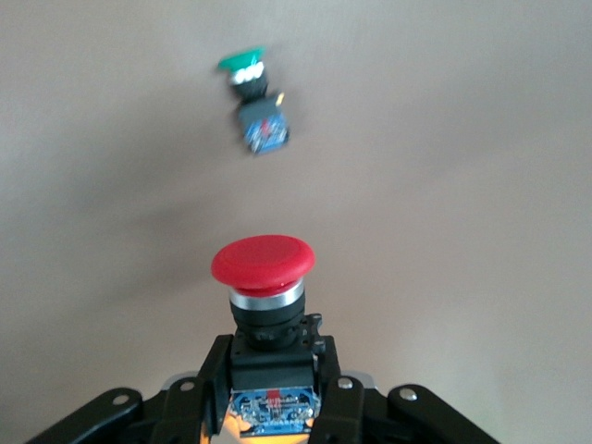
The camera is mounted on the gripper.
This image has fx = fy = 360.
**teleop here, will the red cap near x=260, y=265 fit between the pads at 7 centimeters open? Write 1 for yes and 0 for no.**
1

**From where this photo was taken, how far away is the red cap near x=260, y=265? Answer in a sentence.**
The z-distance from the camera to the red cap near x=260, y=265 is 13.1 centimeters.

